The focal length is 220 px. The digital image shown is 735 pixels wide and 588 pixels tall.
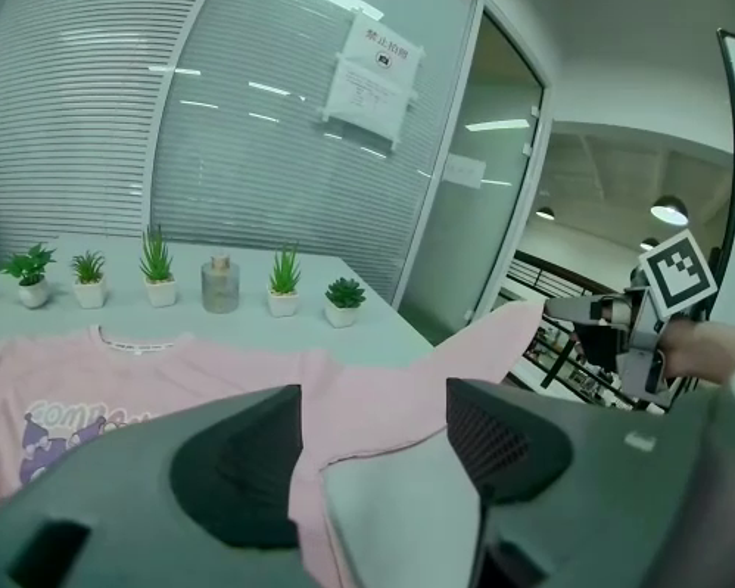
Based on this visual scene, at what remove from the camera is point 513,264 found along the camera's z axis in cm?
171.7

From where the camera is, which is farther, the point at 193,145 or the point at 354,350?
the point at 193,145

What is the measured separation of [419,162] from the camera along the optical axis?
0.885 metres

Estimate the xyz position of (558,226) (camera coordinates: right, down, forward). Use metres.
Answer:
(4.369, -1.472, 3.969)

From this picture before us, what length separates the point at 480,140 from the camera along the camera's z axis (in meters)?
1.212

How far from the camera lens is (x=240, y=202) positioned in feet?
2.155

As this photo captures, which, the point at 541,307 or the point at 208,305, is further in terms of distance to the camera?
the point at 208,305

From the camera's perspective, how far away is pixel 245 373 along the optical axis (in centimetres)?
25.7

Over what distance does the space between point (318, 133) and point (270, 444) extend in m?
0.865

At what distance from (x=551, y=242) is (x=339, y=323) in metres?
5.718

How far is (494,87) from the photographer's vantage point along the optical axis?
0.982m

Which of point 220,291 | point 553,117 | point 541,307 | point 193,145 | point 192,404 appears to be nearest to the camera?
point 192,404

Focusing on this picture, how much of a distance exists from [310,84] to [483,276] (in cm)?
168.6

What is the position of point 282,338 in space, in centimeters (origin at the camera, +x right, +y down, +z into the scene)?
(-13.6, 7.2, 34.1)

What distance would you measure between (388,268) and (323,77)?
0.852 m

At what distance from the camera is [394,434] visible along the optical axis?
0.776 ft

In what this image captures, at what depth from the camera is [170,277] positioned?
308mm

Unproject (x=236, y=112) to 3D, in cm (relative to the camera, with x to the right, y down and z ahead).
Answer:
(-41.9, -56.5, 51.1)

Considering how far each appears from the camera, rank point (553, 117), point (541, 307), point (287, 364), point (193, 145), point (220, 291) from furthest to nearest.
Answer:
point (553, 117), point (193, 145), point (220, 291), point (287, 364), point (541, 307)

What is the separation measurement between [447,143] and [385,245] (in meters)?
0.580

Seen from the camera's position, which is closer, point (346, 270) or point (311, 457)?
point (311, 457)

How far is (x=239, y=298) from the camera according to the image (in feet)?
1.328

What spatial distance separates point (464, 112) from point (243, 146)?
1.300 m
